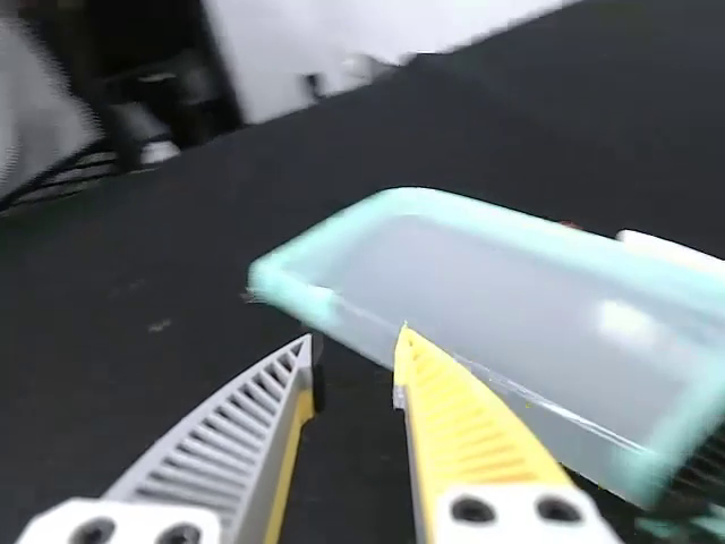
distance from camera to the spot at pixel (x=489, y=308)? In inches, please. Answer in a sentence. The camera is separated from the spot at pixel (x=489, y=308) by 10.7 in.
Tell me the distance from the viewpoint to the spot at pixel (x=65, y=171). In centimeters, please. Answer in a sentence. The distance from the camera to the spot at pixel (x=65, y=171) is 57.4 cm.
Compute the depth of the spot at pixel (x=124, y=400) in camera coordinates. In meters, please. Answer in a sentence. From the viewpoint of this photo, the spot at pixel (x=124, y=400) is 0.270 m away.
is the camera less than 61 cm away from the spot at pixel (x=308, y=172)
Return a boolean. True
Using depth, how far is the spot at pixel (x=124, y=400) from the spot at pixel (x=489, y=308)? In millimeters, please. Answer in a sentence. The direct distance between the spot at pixel (x=124, y=400) and the spot at pixel (x=489, y=308) works out to 197 mm.
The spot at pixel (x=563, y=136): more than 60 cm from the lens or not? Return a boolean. False
